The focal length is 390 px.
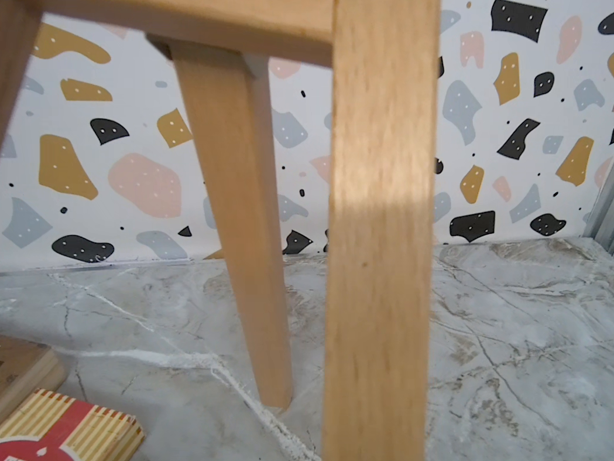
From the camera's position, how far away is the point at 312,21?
0.074 metres

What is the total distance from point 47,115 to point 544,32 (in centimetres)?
42.0

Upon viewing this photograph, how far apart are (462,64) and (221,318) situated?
11.48 inches

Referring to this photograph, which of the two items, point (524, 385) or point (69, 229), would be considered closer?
point (524, 385)

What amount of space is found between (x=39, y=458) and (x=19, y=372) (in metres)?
0.055

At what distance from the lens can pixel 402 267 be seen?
2.64 inches

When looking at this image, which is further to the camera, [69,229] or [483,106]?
[69,229]

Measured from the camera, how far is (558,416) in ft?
0.782

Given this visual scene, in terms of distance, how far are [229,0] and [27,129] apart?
0.345 meters

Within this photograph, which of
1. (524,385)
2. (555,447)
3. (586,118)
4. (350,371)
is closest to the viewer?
(350,371)

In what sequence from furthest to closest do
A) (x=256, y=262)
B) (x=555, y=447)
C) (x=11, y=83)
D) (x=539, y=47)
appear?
(x=539, y=47) → (x=555, y=447) → (x=256, y=262) → (x=11, y=83)

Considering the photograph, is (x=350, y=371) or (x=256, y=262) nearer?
(x=350, y=371)

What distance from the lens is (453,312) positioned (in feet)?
1.063

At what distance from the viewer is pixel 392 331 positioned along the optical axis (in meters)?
0.067

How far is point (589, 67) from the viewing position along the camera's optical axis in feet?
1.166

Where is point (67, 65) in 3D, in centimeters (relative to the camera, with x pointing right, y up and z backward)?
(-17.3, 11.1, -33.7)

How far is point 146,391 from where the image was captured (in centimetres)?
27.2

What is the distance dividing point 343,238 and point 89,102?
13.49 inches

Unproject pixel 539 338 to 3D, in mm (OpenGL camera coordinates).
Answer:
(194, -84, -295)

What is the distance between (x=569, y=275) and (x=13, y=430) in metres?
0.446

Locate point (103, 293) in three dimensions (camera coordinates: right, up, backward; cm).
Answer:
(-16.3, -5.1, -35.2)

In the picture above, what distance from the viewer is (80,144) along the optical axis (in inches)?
14.37

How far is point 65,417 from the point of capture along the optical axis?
0.236 meters
